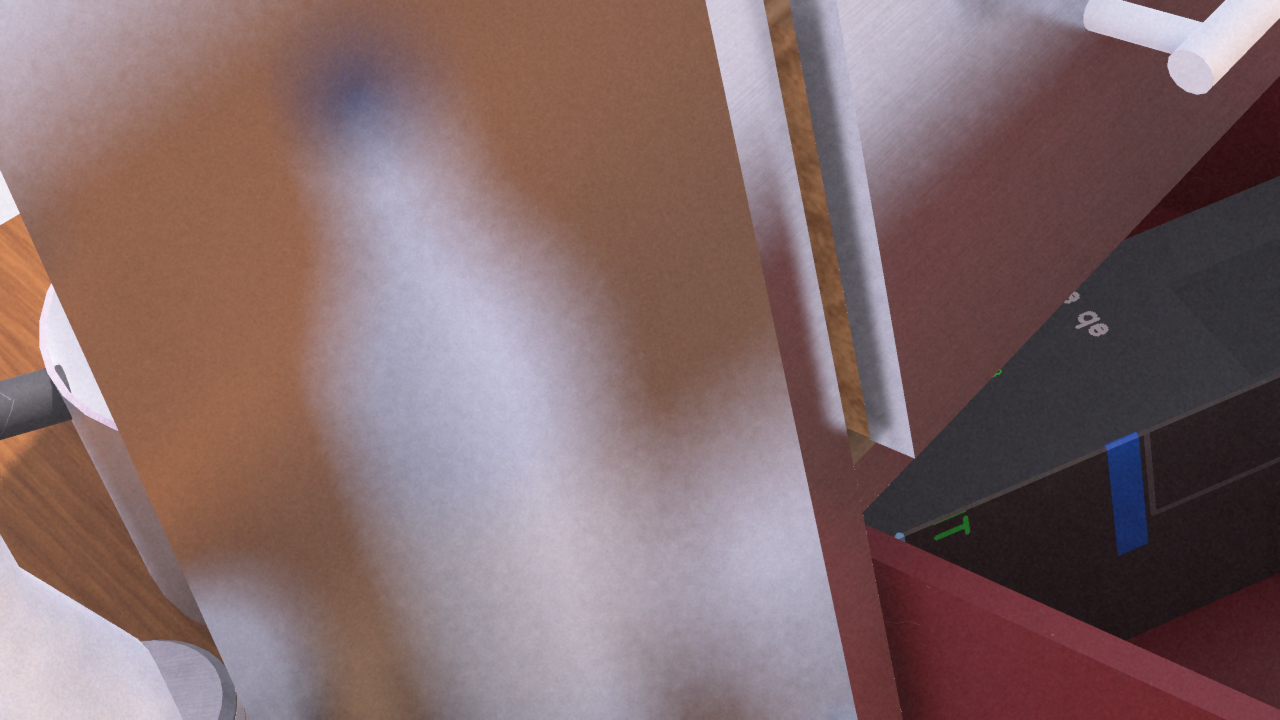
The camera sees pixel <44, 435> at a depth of 1.125 m.
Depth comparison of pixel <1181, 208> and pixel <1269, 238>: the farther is pixel <1181, 208>.
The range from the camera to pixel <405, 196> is 0.578 m.
